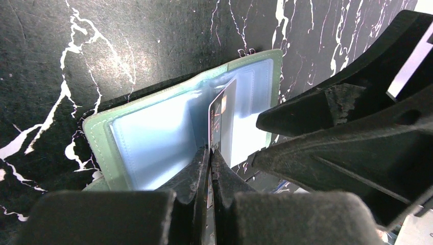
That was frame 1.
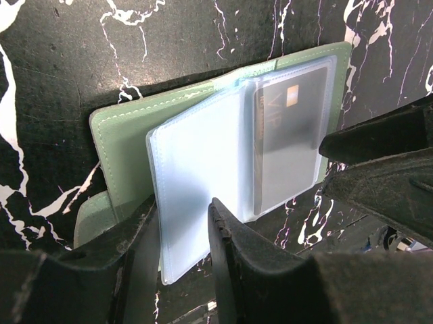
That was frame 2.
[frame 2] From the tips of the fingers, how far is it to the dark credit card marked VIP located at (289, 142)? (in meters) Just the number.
0.076
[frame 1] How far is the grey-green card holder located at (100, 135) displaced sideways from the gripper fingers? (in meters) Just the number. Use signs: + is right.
-0.055
